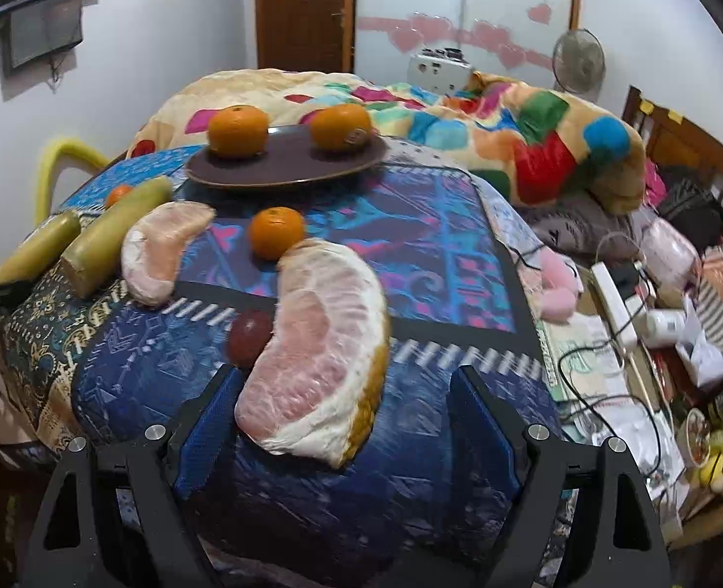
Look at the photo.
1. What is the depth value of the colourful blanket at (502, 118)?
I'd say 607 mm.
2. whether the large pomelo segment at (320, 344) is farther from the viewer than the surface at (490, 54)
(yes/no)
No
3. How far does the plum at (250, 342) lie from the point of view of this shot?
I'd say 116 mm.
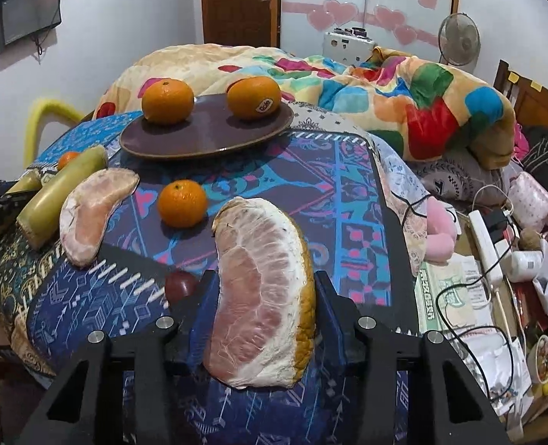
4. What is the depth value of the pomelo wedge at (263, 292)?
I'd say 104 mm.
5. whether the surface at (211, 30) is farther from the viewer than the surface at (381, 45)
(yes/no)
Yes
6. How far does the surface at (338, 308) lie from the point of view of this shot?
I'd say 87 mm.
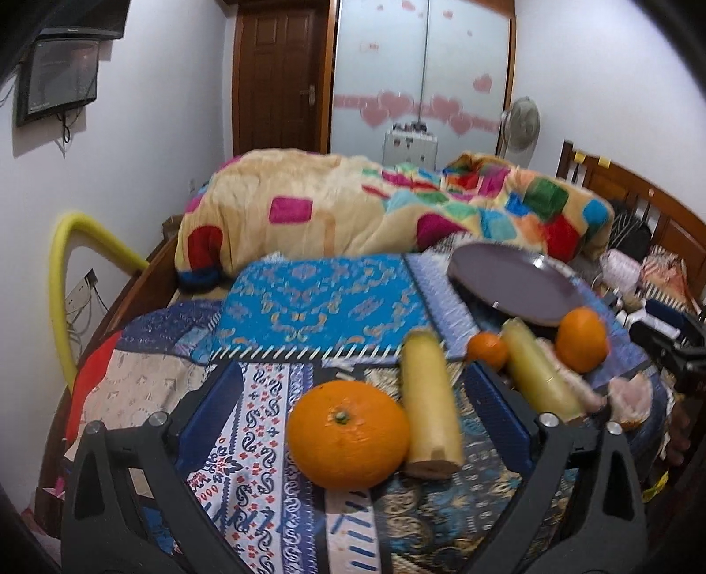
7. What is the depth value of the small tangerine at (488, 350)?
I'd say 191 mm.
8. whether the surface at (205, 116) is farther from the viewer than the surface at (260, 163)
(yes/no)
Yes
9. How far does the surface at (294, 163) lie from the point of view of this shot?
I'd say 736 mm.
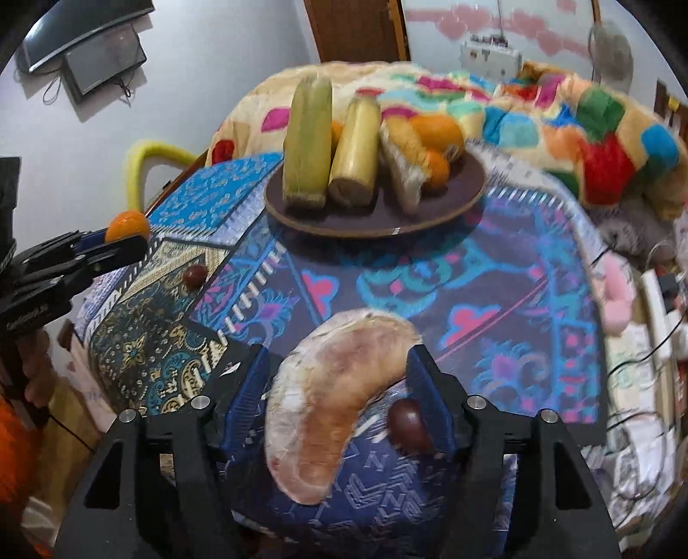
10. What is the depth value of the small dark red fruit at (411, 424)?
I'd say 96 mm.
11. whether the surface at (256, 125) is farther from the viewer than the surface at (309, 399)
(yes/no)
Yes
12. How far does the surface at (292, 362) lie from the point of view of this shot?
I'd say 108 mm.
